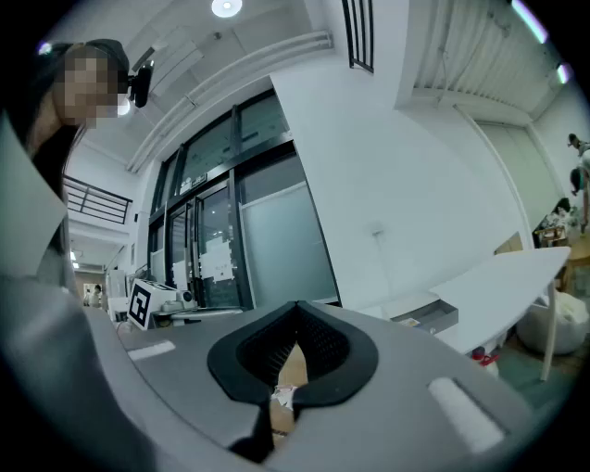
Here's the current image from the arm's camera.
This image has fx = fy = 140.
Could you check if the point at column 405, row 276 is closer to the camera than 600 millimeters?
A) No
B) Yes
A
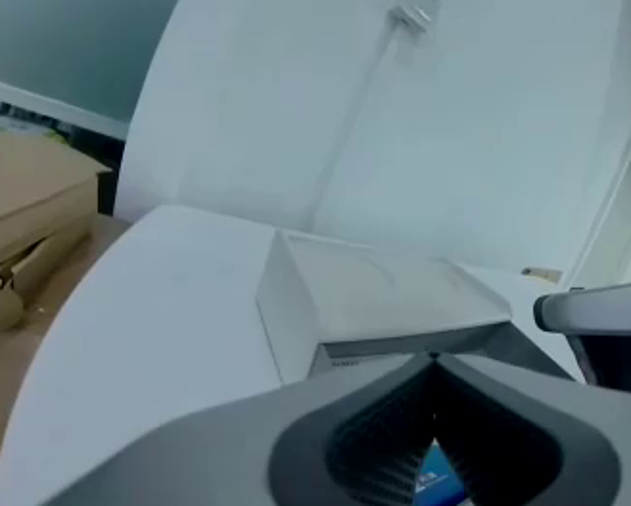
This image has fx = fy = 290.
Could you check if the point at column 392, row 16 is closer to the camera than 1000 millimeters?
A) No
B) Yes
B
